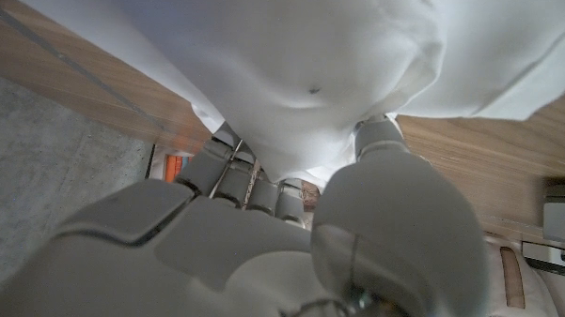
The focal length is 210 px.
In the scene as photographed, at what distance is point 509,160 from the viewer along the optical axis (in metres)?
0.169

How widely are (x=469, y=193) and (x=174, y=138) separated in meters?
0.542

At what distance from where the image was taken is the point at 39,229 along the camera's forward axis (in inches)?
17.19

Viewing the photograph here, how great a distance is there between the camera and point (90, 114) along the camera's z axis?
0.447m

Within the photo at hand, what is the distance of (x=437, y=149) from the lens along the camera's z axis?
0.182 meters

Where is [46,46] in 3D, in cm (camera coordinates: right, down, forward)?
(-20.8, -9.1, 19.0)

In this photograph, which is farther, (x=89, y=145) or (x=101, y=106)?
(x=89, y=145)

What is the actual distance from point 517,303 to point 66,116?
1263 mm

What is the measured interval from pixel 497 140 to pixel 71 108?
2.120ft

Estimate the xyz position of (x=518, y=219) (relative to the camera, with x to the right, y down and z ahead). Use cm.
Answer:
(44.1, 10.6, 38.1)

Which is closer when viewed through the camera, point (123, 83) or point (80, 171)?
point (123, 83)

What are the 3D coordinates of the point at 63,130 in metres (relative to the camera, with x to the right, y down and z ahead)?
(-0.454, -0.053, 0.442)

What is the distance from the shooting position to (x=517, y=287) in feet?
2.033

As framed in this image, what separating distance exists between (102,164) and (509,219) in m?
0.940

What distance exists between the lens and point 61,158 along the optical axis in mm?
450

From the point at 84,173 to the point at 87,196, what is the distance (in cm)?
6.2

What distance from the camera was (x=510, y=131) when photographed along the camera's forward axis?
132 millimetres

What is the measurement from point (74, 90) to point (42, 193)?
10.78 inches

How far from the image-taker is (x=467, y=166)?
201mm

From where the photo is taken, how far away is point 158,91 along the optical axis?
225 mm

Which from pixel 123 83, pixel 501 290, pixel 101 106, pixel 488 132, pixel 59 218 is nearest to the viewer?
pixel 488 132

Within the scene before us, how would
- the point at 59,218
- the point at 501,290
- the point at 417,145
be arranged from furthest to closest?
the point at 501,290, the point at 59,218, the point at 417,145

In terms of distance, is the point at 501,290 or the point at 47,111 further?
the point at 501,290
